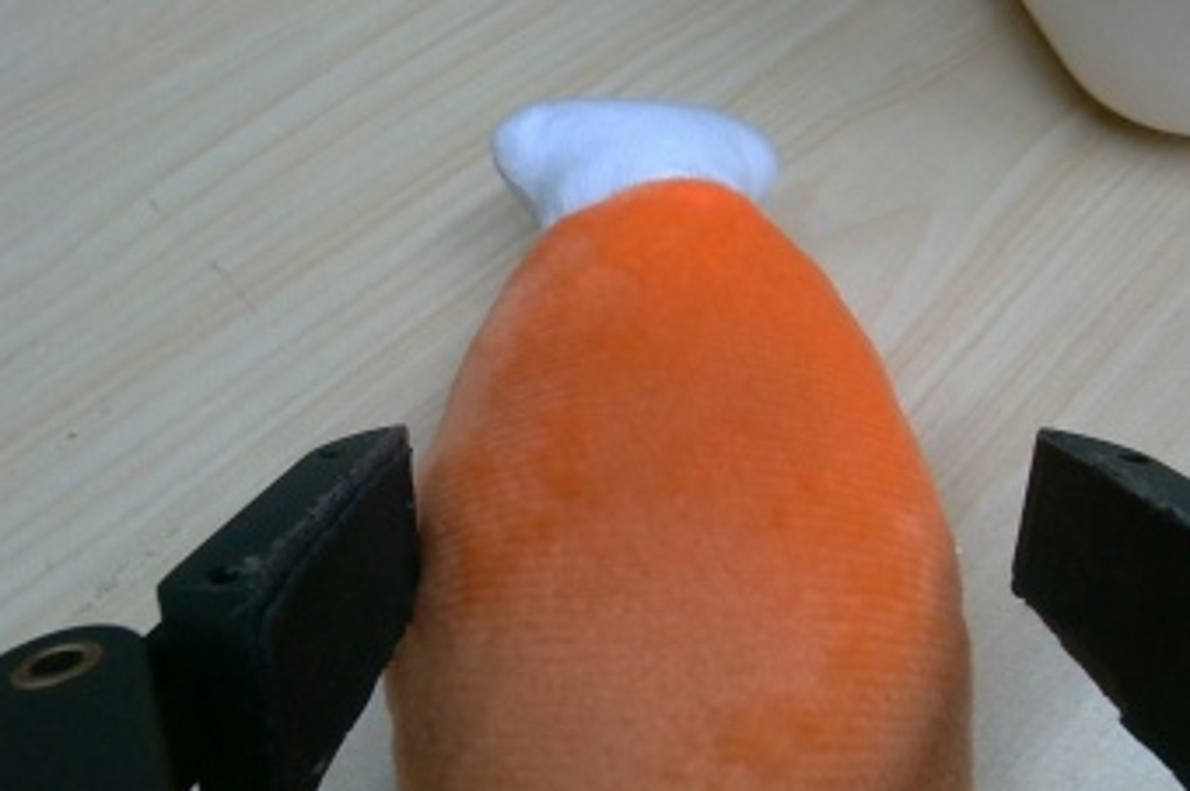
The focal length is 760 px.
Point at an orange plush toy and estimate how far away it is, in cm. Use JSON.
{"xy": [680, 673], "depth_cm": 7.7}
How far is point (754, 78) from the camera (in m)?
0.184
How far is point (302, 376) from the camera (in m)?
0.153
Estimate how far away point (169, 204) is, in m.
0.173
